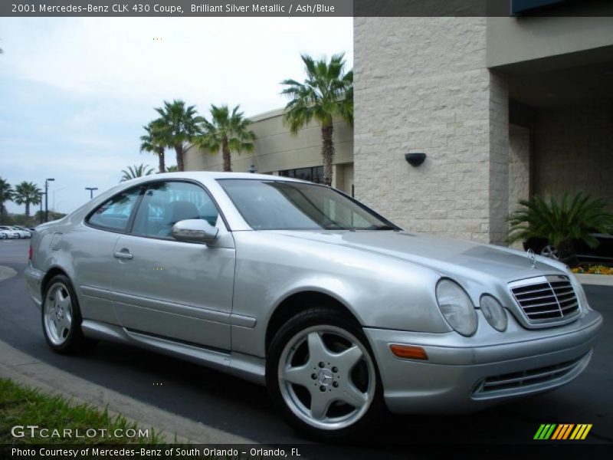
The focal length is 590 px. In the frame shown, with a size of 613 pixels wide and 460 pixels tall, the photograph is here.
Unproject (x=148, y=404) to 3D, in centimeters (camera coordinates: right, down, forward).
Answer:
(-101, 111, 377)

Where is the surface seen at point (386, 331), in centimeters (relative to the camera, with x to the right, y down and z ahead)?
(39, 49, 287)

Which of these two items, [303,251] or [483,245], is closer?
[303,251]

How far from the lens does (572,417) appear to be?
3.58 metres

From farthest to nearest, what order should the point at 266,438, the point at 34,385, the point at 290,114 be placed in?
the point at 290,114, the point at 34,385, the point at 266,438

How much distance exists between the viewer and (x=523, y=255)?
3840mm

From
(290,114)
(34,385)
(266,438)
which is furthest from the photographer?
(290,114)

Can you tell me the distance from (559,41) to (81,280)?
1104 cm

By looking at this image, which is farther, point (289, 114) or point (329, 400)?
point (289, 114)

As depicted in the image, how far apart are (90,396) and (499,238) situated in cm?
1177

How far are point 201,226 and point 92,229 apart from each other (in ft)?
5.18

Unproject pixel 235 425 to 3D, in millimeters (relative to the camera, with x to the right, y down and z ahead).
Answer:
(-414, 1139, 3457)

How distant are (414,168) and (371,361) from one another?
12.2 metres

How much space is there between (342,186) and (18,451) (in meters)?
22.2

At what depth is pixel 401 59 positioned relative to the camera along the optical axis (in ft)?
48.9

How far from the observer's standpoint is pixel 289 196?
4309 mm

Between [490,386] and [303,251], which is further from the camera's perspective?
[303,251]

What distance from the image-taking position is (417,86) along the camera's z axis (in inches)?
575

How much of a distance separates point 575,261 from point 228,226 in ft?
35.5

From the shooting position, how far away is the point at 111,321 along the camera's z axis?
4.43 m

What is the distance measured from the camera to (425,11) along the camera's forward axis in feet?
47.4

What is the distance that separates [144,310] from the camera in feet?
13.4

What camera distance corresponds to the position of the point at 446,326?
2.77 m
